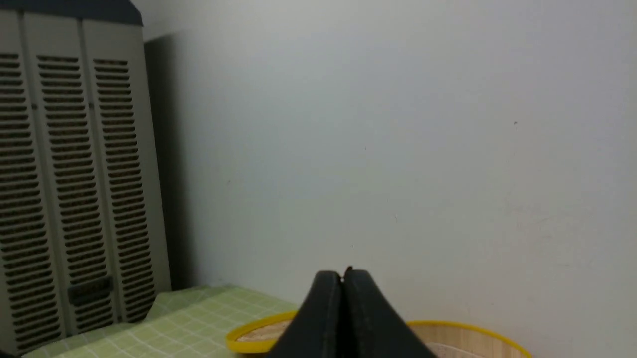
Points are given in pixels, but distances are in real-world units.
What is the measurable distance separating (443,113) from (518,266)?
0.818ft

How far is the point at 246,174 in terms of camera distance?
1.032 metres

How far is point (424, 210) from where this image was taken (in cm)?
73.9

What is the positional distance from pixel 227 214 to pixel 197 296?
8.41 inches

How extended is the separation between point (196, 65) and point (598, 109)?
86.0cm

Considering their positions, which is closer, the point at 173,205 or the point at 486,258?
the point at 486,258

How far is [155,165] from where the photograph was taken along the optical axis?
1183 mm

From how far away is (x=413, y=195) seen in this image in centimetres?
74.8

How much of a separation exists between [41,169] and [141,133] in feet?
0.836

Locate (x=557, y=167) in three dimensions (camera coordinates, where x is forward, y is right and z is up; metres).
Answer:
(0.594, 0.300, 0.026)

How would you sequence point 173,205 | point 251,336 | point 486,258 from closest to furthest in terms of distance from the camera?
point 486,258 → point 251,336 → point 173,205

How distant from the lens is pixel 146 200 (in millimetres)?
1163

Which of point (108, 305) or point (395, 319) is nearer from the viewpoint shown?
point (395, 319)

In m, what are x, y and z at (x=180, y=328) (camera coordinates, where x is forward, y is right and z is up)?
(0.946, -0.308, -0.295)

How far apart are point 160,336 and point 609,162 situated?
2.754ft

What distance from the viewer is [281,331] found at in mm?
868

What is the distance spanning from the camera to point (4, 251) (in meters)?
0.898

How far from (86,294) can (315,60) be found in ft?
2.425

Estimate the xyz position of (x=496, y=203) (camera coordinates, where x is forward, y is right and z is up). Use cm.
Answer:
(65.8, 24.5, -2.4)

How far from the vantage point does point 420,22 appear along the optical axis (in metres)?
0.682

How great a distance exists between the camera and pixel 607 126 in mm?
546

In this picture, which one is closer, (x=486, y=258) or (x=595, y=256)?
(x=595, y=256)

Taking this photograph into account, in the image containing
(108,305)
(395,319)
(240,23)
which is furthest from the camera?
(108,305)
